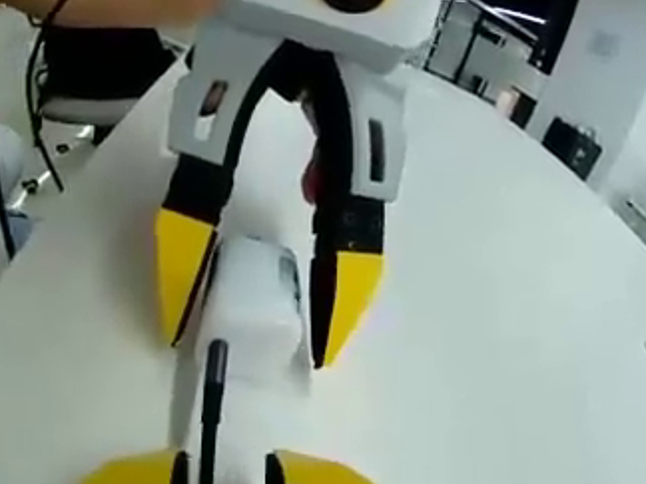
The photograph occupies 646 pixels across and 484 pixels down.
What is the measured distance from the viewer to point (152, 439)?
12.2 cm

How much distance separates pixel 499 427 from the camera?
191 mm

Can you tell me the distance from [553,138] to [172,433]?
317.2 centimetres

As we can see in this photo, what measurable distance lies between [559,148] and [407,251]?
289.6 centimetres

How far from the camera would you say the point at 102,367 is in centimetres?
13.6

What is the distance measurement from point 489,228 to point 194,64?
341 mm

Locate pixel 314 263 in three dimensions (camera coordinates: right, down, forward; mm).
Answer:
(-4, 9, 180)

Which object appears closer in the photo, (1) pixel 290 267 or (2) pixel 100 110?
(1) pixel 290 267

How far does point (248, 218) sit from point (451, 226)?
19.6cm

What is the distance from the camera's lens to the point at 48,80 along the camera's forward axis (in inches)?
42.75

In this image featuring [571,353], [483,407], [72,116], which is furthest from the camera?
[72,116]

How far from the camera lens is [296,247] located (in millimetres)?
246

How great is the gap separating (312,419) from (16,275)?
14.2 centimetres

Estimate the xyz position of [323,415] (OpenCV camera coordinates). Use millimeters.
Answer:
(3, 69, 160)

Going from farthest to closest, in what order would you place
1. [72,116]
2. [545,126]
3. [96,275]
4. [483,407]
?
[545,126], [72,116], [483,407], [96,275]

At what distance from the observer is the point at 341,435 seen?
0.509 feet

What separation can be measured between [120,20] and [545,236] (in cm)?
49.8

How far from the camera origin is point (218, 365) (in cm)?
13.3

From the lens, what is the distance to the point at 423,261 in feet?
0.96

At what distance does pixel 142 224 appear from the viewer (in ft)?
0.69

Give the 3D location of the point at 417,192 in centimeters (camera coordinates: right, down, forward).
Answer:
(9.2, -4.8, 39.8)

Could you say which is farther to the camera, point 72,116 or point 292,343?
point 72,116
